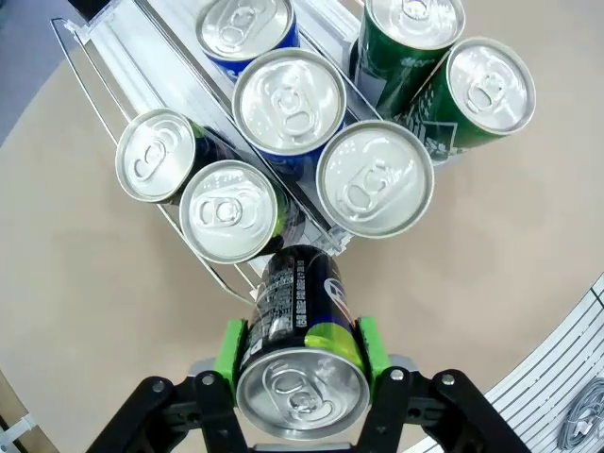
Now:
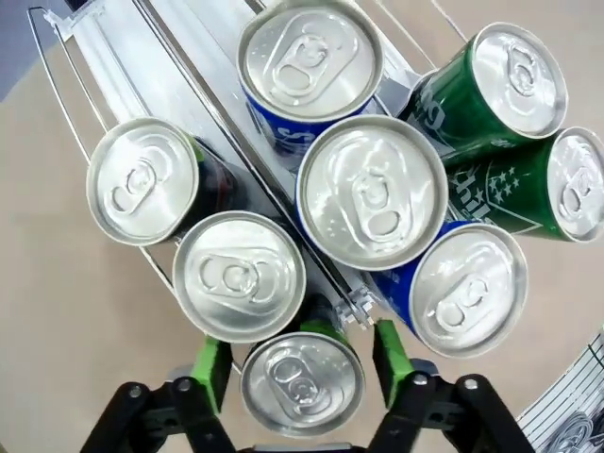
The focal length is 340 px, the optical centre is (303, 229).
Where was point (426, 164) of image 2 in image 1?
[330, 77]
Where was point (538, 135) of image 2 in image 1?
[436, 48]
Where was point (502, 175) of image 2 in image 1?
[425, 92]
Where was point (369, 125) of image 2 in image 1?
[284, 56]
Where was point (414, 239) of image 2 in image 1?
[322, 132]
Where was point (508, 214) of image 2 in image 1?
[435, 126]
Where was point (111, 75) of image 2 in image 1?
[125, 67]
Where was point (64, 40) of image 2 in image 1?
[83, 43]
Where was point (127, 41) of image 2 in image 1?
[136, 40]
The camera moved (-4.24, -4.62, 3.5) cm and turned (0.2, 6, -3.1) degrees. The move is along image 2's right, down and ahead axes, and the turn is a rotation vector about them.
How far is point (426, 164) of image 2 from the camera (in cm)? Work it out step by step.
In image 1: (330, 77)
Lens distortion: too large to triangulate
Depth ~ 11.1 cm
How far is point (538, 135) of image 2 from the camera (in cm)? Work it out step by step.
In image 1: (436, 48)
Lens distortion: too large to triangulate
Depth ~ 11.1 cm
